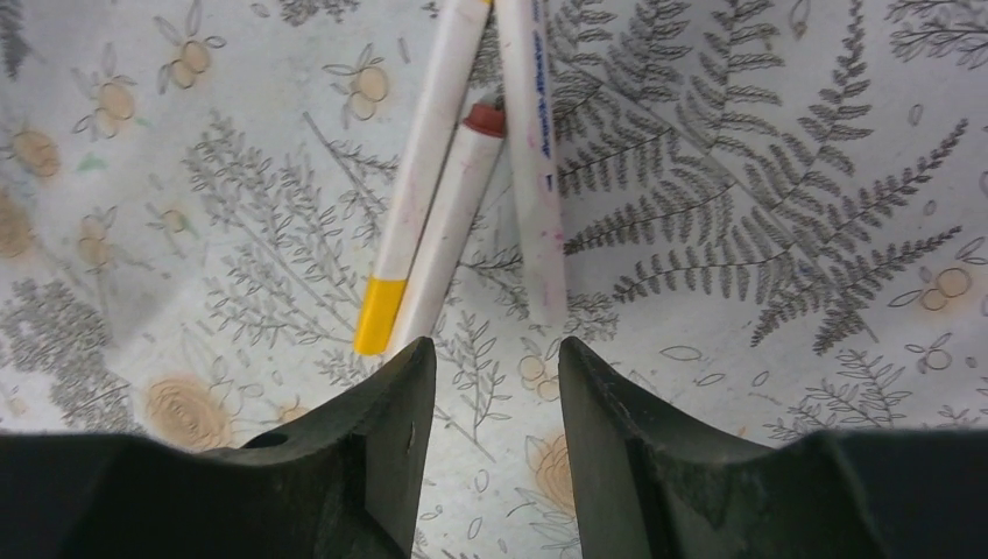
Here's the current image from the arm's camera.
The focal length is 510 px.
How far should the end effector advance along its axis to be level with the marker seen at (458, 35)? 5.9 cm
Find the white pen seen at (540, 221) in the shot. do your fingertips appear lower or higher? lower
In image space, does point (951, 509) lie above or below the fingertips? below
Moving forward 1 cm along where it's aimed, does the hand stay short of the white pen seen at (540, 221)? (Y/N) Y
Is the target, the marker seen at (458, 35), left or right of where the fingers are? left
